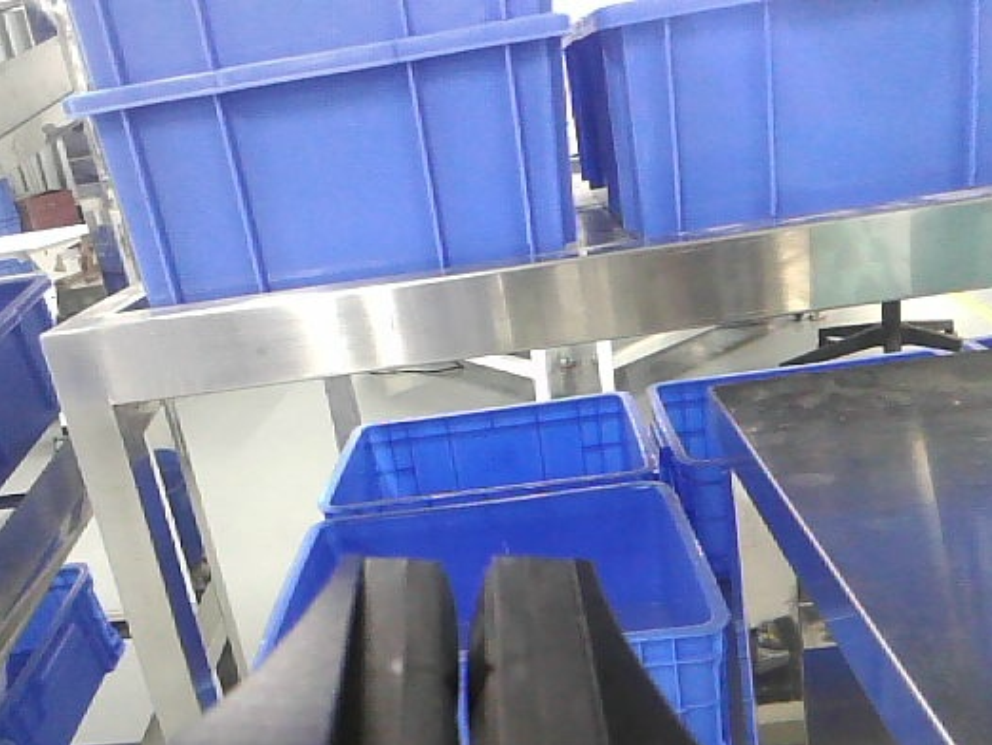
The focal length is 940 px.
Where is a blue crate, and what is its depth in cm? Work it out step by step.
Location: (409, 152)
Edge pixels: (122, 206), (564, 132)
Apparent size = sqrt((564 - 122)**2 + (206 - 132)**2) = 448 px
Physical size ~ 31.8 cm
Distance = focal length * physical size / apparent size = 940 * 31.8 / 448 = 66.7 cm
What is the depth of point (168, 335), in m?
0.649
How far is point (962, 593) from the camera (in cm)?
38.0
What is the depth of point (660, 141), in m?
0.652
